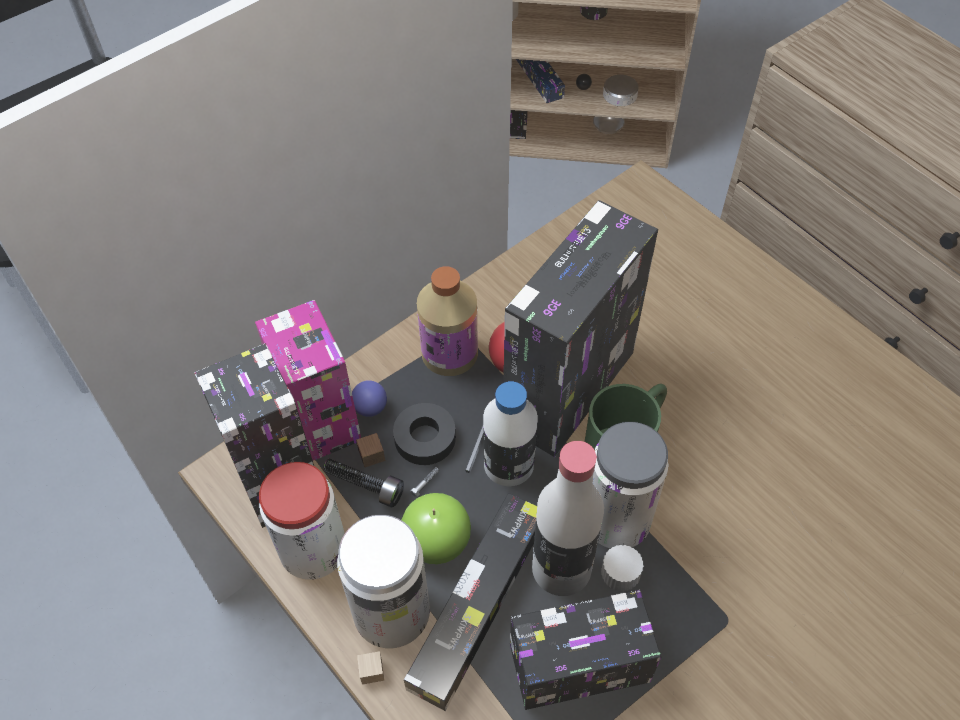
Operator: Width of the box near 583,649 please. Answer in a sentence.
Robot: It's about 8.9 cm across.
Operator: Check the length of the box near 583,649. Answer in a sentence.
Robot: It comes to about 12.7 cm.
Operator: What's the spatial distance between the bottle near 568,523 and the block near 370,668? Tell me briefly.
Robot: Around 24.1 cm, point to point.
